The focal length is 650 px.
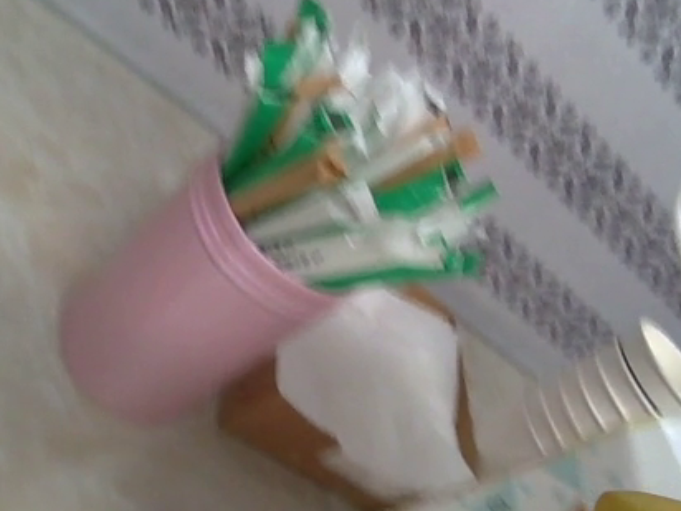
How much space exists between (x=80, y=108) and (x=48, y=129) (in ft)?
0.150

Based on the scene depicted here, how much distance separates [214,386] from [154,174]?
21.9 centimetres

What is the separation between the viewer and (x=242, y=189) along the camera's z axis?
0.933 ft

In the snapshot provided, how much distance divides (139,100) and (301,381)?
0.293 m

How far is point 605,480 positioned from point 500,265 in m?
0.620

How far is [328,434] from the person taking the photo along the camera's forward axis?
1.351ft

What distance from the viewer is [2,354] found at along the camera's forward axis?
13.10 inches

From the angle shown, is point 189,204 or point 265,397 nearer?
point 189,204

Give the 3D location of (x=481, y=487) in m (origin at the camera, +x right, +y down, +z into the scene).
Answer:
(0.041, 0.067, 0.192)

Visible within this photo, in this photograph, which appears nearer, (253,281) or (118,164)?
(253,281)

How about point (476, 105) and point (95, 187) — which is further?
point (476, 105)

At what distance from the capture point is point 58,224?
0.412 m

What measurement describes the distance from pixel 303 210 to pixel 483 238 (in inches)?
20.77

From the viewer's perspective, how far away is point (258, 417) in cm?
40.9

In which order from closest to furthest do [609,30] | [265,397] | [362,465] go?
[265,397], [362,465], [609,30]

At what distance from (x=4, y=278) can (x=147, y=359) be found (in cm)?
10.7

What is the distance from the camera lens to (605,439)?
17.4cm

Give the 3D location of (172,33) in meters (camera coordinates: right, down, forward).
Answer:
(-0.153, -0.202, 0.587)

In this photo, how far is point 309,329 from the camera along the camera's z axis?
47.8 centimetres

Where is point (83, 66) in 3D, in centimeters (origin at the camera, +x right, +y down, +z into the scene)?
(-21.3, -15.7, 52.4)

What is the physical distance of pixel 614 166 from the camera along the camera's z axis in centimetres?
69.3

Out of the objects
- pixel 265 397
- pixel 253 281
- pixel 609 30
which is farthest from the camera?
pixel 609 30

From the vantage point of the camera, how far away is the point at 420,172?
30.9 cm
